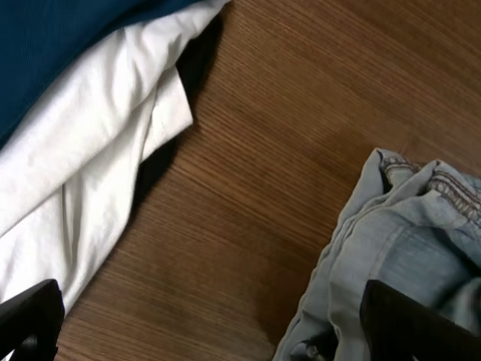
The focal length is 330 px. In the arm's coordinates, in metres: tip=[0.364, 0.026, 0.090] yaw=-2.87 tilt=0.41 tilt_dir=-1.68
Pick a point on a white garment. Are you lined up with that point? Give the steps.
White garment: at (74, 191)
Going straight down, the gripper lands at: (186, 225)
Gap right in the image ≈ -0.060 m
Gap up in the image ≈ 0.022 m
Image right, in the arm's axes = (cos(yaw), sin(yaw)) = (cos(-2.87), sin(-2.87)) = (-0.963, -0.268)
Image up, in the arm's axes = (-sin(yaw), cos(yaw)) = (0.268, -0.963)
Move = gap right × image right + gap up × image up = -0.060 × (-0.963, -0.268) + 0.022 × (0.268, -0.963) = (0.064, -0.005) m
Goal = tip + move = (0.364, 0.026) + (0.064, -0.005) = (0.428, 0.021) m
Distance to move = √(0.064² + (-0.005)²) = 0.064 m
Lined up (within 0.02 m)? 0.064 ≥ 0.02, so no
